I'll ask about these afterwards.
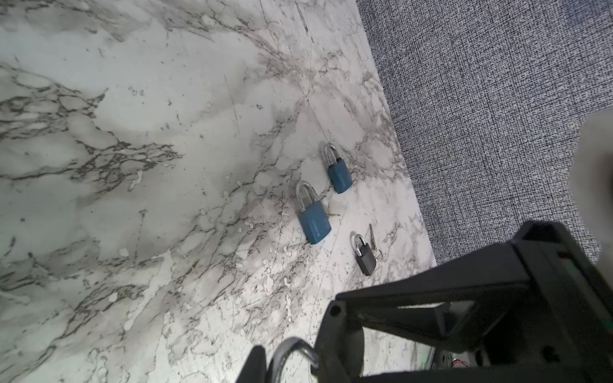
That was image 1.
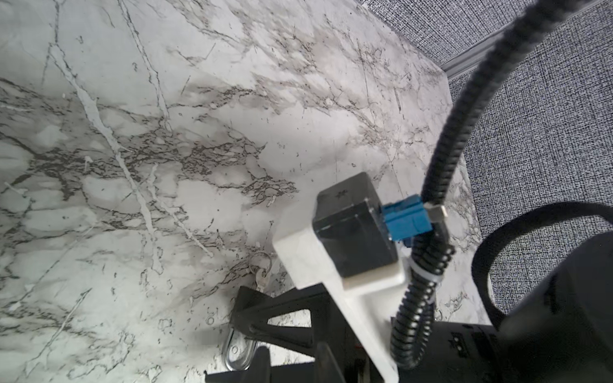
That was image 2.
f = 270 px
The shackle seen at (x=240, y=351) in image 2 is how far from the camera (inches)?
Roughly 8 inches.
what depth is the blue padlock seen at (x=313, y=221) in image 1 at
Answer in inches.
Roughly 11 inches.
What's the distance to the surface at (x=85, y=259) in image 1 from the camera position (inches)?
Roughly 5 inches.
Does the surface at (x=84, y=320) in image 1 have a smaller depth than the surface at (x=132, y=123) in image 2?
Yes.
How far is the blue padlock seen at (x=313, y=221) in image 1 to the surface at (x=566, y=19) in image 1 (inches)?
Roughly 24 inches.
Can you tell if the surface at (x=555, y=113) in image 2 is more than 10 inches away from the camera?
Yes.
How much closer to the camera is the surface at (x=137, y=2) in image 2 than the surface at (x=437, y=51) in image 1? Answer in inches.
17 inches.
